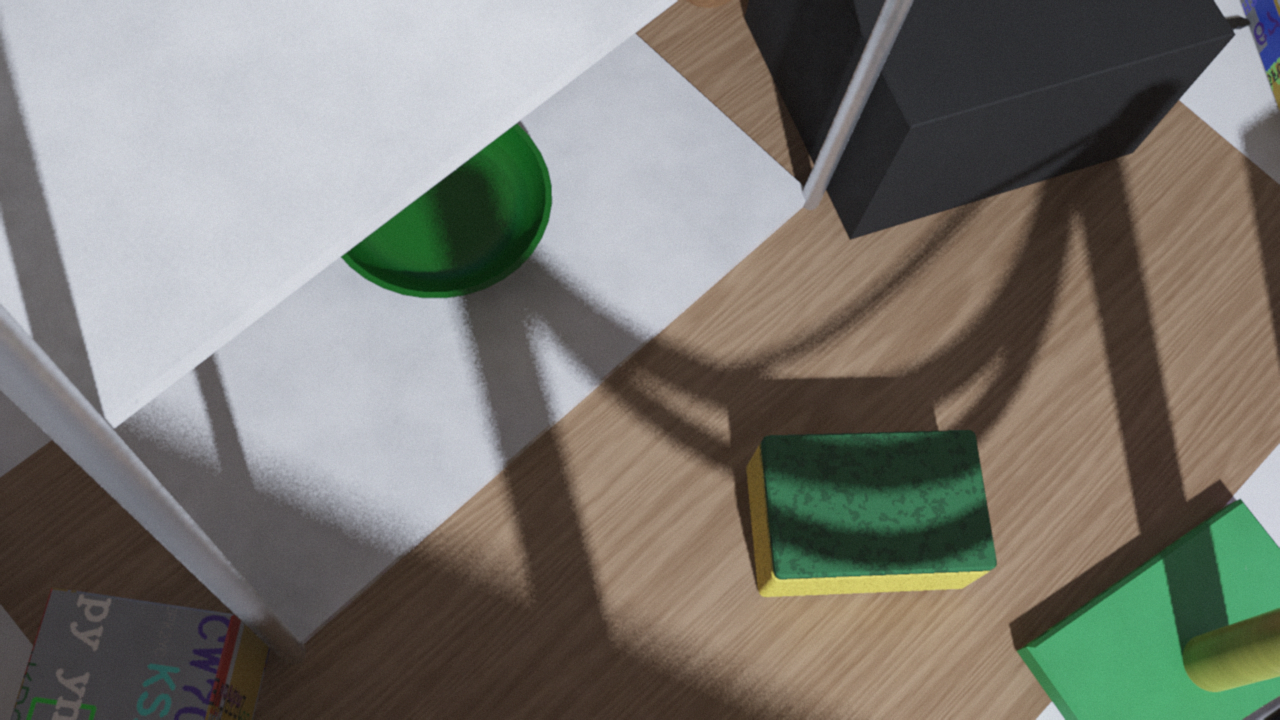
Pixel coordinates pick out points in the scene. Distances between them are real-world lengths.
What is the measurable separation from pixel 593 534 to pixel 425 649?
0.082 meters

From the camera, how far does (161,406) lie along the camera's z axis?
52.4cm

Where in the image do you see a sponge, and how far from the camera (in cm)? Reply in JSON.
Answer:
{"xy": [868, 512], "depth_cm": 50.1}

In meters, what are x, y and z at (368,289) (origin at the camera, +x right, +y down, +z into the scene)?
(-0.118, -0.031, 0.552)

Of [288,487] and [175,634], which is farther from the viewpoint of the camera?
[288,487]

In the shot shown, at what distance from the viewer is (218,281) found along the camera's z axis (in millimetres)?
266

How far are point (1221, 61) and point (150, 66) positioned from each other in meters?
0.558

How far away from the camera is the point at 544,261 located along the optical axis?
0.566m

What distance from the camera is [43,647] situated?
0.422 metres

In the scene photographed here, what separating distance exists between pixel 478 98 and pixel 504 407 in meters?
0.263

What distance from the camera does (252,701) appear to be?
48.1 centimetres

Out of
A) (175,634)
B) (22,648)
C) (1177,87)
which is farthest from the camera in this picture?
(1177,87)

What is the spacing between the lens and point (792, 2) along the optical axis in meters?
0.572

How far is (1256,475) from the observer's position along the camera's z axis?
0.567m

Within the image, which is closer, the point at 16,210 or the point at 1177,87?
the point at 16,210

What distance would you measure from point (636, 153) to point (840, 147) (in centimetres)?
9.9

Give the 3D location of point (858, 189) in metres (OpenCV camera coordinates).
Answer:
(0.097, -0.076, 0.566)

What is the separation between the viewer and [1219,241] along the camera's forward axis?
61.1 centimetres
